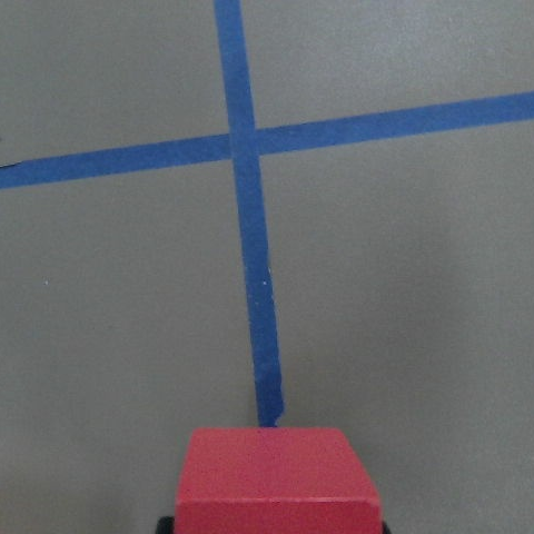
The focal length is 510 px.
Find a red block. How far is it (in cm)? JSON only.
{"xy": [251, 481], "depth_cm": 13.5}
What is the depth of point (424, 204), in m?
0.19
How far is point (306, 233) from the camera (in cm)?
19.3
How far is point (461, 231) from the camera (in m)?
0.19
